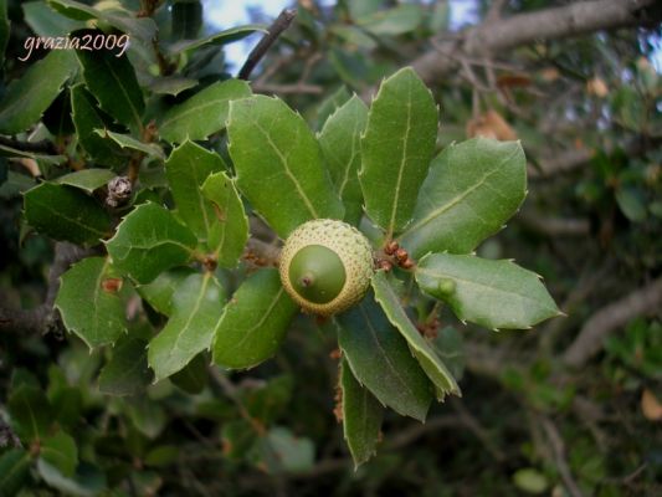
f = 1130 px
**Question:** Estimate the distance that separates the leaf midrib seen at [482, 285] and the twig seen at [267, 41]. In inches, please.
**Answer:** ~2.6 in

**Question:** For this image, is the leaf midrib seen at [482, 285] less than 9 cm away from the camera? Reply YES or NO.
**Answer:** NO

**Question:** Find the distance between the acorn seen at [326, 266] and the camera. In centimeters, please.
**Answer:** ~19.7 cm

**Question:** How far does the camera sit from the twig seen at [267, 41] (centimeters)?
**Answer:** ~22.3 cm

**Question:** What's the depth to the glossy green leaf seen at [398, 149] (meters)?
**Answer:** ~0.206 m

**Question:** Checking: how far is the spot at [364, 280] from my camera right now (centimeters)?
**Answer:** ~20.3 cm

